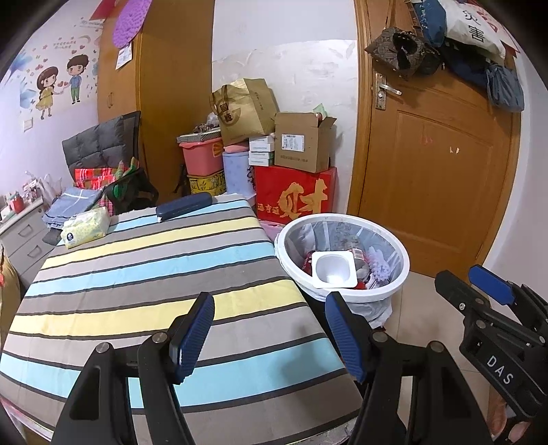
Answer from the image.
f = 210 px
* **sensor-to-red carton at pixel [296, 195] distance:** 99 centimetres
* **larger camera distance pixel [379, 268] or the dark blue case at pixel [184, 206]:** the dark blue case at pixel [184, 206]
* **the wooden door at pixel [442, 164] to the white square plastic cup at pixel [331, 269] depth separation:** 38 centimetres
